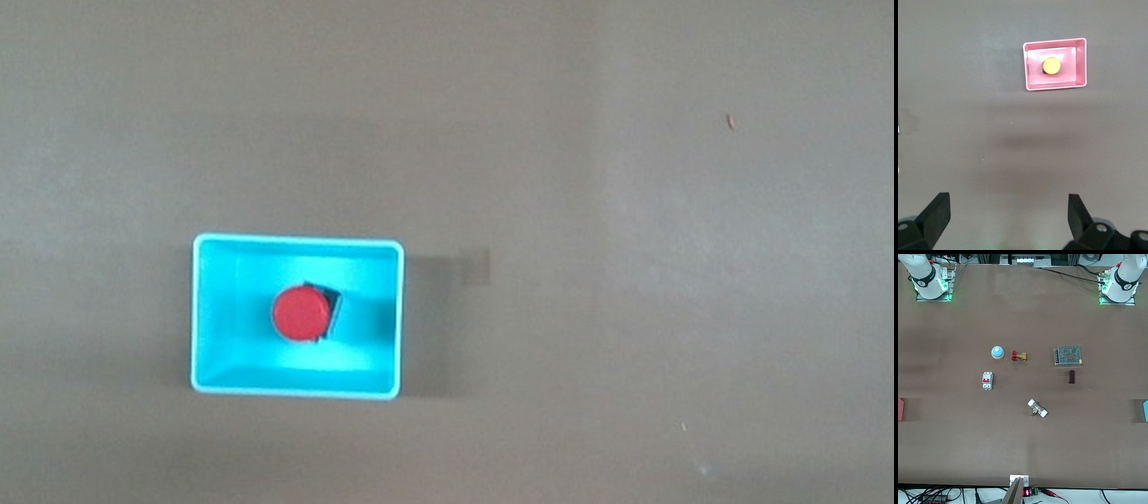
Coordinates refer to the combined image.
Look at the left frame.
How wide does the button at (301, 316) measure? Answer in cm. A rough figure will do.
4 cm

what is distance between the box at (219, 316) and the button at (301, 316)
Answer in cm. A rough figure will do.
9 cm

